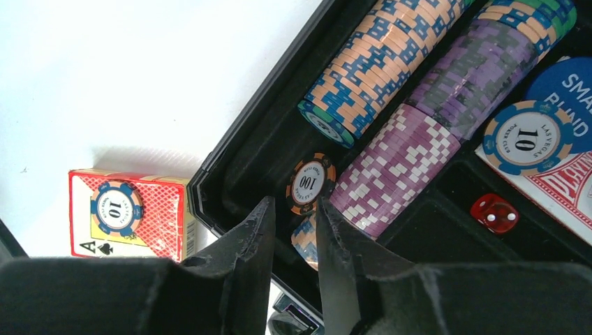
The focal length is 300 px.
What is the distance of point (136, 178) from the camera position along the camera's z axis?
21.2 cm

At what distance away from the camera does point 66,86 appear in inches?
9.06

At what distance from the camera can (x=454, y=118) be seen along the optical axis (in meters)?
0.147

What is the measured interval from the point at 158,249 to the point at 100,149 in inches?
3.69

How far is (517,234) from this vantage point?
17.7cm

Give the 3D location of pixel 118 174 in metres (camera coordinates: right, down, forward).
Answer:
(-0.131, 0.005, 0.217)

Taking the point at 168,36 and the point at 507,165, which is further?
the point at 168,36

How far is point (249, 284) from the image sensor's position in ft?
0.229

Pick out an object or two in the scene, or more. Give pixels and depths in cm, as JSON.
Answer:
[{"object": "red die", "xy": [494, 213], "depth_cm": 17.3}, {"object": "blue chip", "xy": [115, 206], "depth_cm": 20.9}]

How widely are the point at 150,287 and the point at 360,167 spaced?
142mm

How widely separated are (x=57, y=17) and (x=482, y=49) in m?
0.286

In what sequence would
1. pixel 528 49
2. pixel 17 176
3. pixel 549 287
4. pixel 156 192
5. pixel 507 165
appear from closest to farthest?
pixel 549 287
pixel 528 49
pixel 507 165
pixel 156 192
pixel 17 176

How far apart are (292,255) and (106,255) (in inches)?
5.78

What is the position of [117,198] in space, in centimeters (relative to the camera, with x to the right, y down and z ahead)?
(-12.6, 2.1, 20.8)

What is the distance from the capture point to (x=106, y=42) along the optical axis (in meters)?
0.220

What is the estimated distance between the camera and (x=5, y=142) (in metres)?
0.246

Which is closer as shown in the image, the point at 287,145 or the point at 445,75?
the point at 445,75

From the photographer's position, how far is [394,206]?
0.522ft
